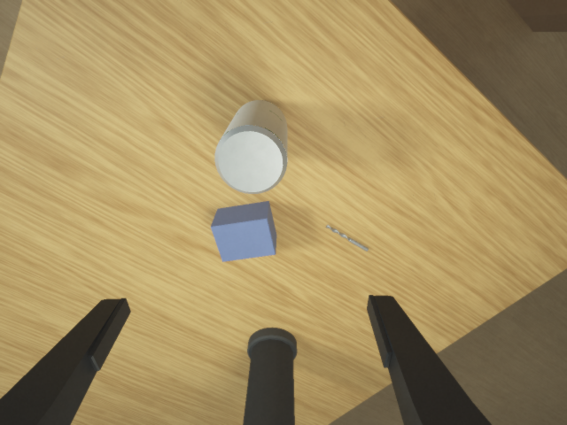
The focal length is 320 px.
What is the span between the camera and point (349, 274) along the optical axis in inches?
20.04

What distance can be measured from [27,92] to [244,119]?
0.925 ft

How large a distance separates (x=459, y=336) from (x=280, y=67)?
0.545 meters

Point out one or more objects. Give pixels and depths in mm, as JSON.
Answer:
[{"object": "can", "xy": [253, 149], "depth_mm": 282}, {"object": "block", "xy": [244, 231], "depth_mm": 411}]

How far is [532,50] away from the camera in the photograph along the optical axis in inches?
36.23

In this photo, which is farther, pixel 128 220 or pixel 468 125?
pixel 128 220

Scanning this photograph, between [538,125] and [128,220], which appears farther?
[538,125]

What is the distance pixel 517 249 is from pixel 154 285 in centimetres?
56.8

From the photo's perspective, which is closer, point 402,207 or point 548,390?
point 402,207

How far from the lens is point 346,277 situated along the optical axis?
0.512 metres

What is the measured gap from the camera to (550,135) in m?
1.042

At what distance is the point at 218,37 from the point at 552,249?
0.549 m

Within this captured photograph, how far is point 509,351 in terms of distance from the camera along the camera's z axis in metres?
1.568

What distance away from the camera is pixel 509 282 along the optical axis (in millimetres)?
514

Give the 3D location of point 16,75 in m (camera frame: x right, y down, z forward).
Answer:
(-0.306, -0.157, 0.368)

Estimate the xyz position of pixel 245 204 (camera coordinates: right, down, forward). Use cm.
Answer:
(-5.3, -1.2, 44.8)

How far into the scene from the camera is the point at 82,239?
0.480m

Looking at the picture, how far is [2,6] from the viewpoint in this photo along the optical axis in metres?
0.880
